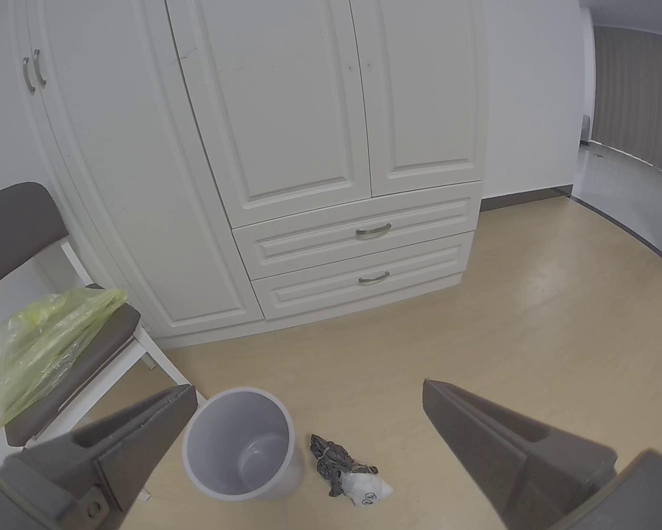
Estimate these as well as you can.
pixel (x=377, y=372) vs pixel (x=326, y=476), which is further away
Tell me briefly.
Answer: Pixel (x=377, y=372), I'd say.
pixel (x=307, y=438) vs pixel (x=196, y=102), which is further away
Tell me briefly.
Answer: Pixel (x=307, y=438), I'd say.
pixel (x=440, y=102) vs pixel (x=196, y=441), which is further away
Tell me briefly.
Answer: Pixel (x=440, y=102), I'd say.
Give the depth of pixel (x=272, y=172) relative to the camera. Measure in centimetres. Tell me briefly.
Answer: It's about 57.5 cm away.
